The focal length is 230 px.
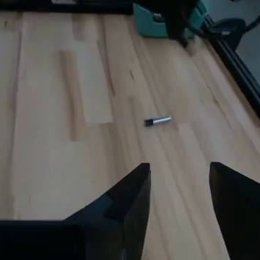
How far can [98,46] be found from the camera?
1.522ft

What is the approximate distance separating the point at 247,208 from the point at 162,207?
0.231m

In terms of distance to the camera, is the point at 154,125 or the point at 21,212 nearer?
the point at 21,212

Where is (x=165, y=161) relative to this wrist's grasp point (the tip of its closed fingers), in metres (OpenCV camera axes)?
(0.027, 0.025, 0.218)

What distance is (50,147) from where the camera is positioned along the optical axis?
1.058 feet

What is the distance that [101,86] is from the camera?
399 millimetres

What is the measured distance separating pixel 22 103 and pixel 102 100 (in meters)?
0.116

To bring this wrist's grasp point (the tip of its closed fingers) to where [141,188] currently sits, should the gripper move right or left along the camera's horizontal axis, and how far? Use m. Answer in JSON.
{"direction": "left", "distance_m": 0.018}

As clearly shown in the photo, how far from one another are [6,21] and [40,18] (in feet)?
0.202

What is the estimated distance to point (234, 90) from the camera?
0.427 metres

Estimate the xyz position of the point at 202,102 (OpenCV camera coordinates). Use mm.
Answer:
(127, -47, 401)

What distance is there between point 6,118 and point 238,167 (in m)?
0.336

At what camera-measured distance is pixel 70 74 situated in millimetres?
408

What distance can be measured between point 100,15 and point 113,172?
382 millimetres

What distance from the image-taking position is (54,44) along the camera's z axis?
1.484 ft

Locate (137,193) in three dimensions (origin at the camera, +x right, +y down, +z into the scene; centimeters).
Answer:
(0.3, 2.0, 7.5)

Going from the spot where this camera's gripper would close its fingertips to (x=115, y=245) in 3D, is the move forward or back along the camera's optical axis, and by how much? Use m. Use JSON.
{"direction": "back", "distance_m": 0.053}

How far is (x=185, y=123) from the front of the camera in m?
0.369

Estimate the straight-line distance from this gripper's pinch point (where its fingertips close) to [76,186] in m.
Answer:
0.211

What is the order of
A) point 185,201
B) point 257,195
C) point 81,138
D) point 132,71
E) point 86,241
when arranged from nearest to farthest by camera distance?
1. point 86,241
2. point 257,195
3. point 185,201
4. point 81,138
5. point 132,71

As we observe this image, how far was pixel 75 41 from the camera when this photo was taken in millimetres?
464

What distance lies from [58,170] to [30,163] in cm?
3.6

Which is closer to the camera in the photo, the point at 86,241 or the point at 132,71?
the point at 86,241

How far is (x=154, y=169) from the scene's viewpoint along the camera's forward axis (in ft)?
1.036

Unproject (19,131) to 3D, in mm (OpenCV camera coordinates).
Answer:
(-148, 2, 334)

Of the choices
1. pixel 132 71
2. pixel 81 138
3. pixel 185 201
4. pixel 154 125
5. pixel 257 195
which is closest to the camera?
pixel 257 195
